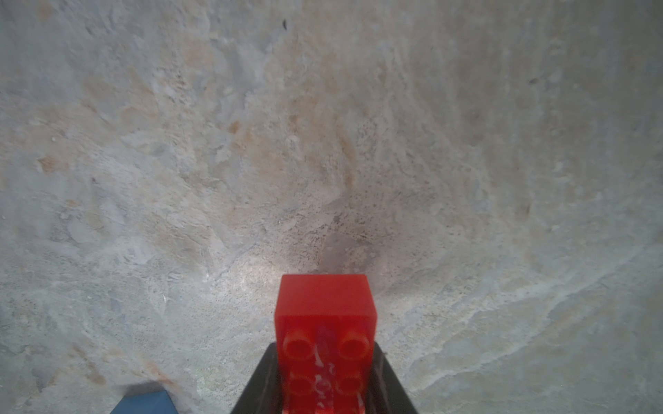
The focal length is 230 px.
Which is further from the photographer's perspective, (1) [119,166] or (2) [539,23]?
(1) [119,166]

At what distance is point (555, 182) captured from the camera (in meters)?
0.105

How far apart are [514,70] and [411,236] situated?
75 mm

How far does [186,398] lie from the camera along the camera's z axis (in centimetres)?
14.7

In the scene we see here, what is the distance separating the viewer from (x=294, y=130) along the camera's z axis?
0.103 m

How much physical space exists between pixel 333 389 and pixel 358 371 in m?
0.011

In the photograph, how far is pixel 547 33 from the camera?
0.296 ft

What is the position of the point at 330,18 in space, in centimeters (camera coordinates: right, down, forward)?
(0.3, -7.3, 9.2)

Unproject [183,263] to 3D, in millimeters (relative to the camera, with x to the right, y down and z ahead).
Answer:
(-73, 22, 122)

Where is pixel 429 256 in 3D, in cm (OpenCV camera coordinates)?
(5.3, 1.8, 11.6)

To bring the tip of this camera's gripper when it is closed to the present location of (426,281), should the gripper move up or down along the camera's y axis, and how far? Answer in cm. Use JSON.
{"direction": "up", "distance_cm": 2.0}

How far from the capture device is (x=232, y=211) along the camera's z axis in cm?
11.4

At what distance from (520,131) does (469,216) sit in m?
0.039

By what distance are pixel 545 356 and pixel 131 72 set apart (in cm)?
24.4

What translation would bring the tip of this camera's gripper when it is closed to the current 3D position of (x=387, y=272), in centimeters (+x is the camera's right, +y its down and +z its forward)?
(3.3, -2.4, 2.4)

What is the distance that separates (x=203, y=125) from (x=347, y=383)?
0.114 meters

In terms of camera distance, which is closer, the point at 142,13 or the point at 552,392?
the point at 142,13

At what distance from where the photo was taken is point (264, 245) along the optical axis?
118 millimetres

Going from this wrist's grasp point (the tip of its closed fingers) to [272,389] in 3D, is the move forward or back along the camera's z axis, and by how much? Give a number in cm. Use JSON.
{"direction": "back", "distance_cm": 2.2}

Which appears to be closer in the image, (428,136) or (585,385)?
(428,136)

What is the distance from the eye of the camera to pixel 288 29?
3.67 inches

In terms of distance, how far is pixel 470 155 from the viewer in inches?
4.06

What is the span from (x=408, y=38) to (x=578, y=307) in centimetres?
15.0

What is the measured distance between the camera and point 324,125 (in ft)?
0.335

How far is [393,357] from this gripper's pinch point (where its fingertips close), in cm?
6.0

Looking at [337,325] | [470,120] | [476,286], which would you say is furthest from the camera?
[476,286]

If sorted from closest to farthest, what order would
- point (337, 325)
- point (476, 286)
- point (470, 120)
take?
point (337, 325), point (470, 120), point (476, 286)
